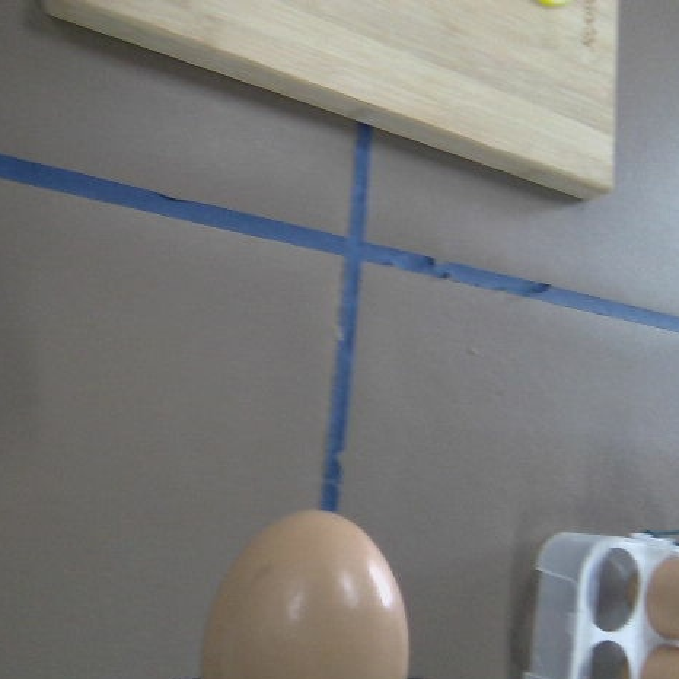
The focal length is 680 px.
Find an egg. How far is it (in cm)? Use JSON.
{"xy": [306, 618], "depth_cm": 15.0}
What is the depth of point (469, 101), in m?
0.366
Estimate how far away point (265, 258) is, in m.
0.320
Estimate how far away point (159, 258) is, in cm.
29.8
